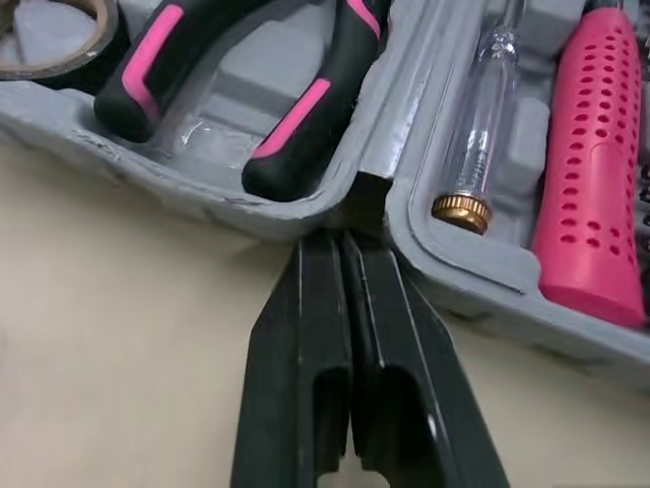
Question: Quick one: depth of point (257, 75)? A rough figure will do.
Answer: 10 cm

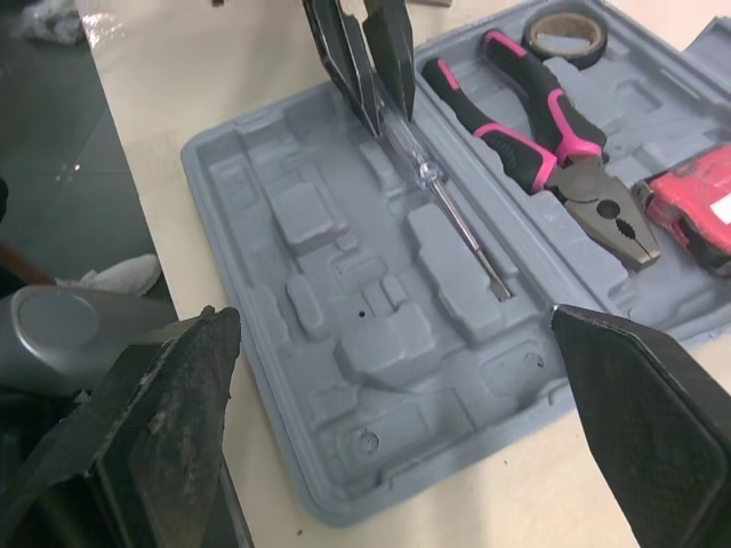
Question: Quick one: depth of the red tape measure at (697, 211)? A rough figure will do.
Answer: 18 cm

